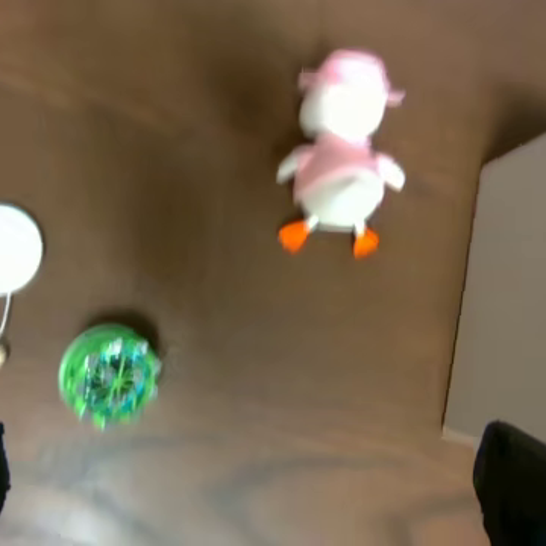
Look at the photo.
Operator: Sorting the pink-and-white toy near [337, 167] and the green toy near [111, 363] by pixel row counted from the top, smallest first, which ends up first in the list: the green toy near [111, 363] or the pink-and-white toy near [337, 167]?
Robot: The pink-and-white toy.
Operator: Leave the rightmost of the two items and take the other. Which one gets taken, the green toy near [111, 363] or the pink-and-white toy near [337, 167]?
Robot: The green toy.
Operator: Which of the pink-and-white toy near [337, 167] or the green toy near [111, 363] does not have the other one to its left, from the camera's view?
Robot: The green toy.
